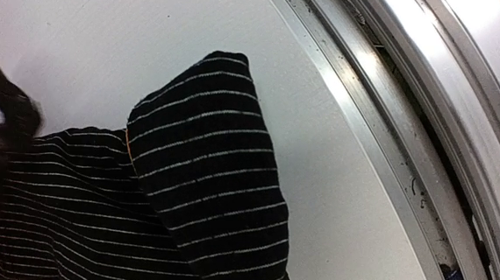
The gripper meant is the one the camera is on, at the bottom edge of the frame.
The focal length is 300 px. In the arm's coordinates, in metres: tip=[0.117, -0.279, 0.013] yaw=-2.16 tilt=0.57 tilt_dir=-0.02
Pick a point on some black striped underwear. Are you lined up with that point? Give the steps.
Black striped underwear: pixel (200, 192)
Where the gripper would land: (242, 278)
Error right in the picture ≈ -0.005 m
Error up in the picture ≈ 0.034 m
Picture right, in the arm's axes = (cos(yaw), sin(yaw)) = (cos(-2.16), sin(-2.16)) = (-0.556, -0.831)
Picture up, in the arm's axes = (-sin(yaw), cos(yaw)) = (0.831, -0.556)
Move = error right × picture right + error up × picture up = -0.005 × (-0.556, -0.831) + 0.034 × (0.831, -0.556) = (0.031, -0.015) m
Target = tip + move = (0.117, -0.279) + (0.031, -0.015) = (0.148, -0.294) m
Distance to move = √(0.031² + (-0.015)²) = 0.034 m
Lined up (within 0.02 m)? 0.034 ≥ 0.02, so no
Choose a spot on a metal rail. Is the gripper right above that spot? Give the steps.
Metal rail: pixel (392, 94)
Where the gripper would land: (242, 278)
Error right in the picture ≈ 0.052 m
Error up in the picture ≈ 0.065 m
Picture right, in the arm's axes = (cos(yaw), sin(yaw)) = (cos(-2.16), sin(-2.16)) = (-0.556, -0.831)
Picture up, in the arm's axes = (-sin(yaw), cos(yaw)) = (0.831, -0.556)
Move = error right × picture right + error up × picture up = 0.052 × (-0.556, -0.831) + 0.065 × (0.831, -0.556) = (0.025, -0.079) m
Target = tip + move = (0.117, -0.279) + (0.025, -0.079) = (0.142, -0.358) m
Distance to move = √(0.025² + (-0.079)²) = 0.083 m
Lined up (within 0.02 m)? 0.083 ≥ 0.02, so no
